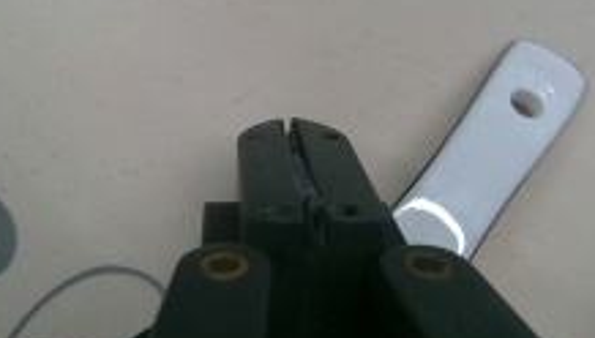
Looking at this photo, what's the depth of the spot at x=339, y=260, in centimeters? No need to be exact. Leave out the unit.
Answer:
8
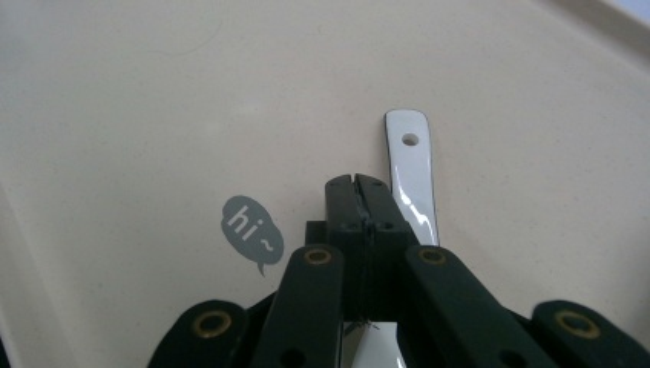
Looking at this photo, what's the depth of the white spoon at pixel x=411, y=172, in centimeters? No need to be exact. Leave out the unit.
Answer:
13
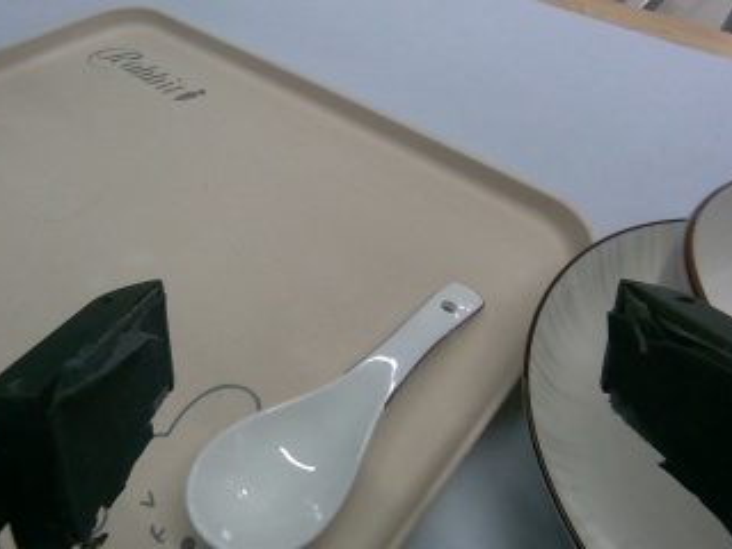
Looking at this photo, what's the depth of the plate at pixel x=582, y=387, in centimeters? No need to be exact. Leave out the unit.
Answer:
18
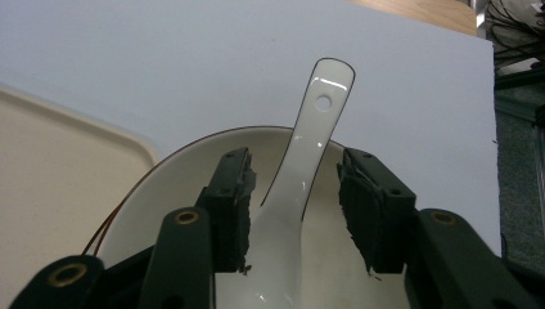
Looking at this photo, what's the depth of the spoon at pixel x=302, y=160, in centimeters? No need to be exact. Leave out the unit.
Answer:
11
